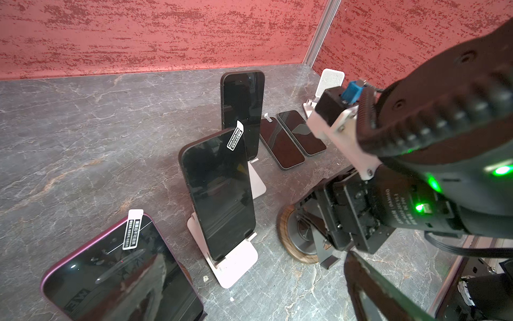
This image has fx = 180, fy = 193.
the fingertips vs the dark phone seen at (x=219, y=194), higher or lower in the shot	lower
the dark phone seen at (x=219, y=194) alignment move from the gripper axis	left 3.6 cm, down 3.2 cm
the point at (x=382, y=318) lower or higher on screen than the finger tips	lower
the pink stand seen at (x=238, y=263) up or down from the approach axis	down
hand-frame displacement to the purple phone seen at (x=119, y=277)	left 10.7 cm, down 5.6 cm, forward 2.9 cm
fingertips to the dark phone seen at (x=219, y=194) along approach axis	9.9 cm
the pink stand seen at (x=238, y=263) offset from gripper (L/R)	left 2.1 cm
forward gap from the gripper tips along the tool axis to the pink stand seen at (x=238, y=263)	11.1 cm
